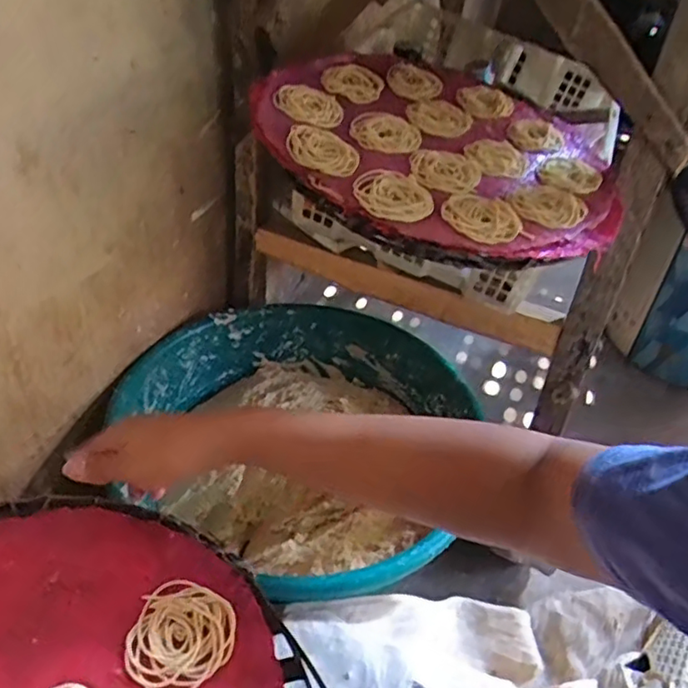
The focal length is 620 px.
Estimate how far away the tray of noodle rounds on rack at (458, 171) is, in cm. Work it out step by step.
Opposite edges: (251, 116), (623, 209)
Actual size ≈ 38.2 cm
Size in the image = √((623 − 251)² + (209 − 116)²) = 383 px
Distance from the camera = focal length × actual size / size in the image = 620 × 38.2 / 383 = 61.8 cm
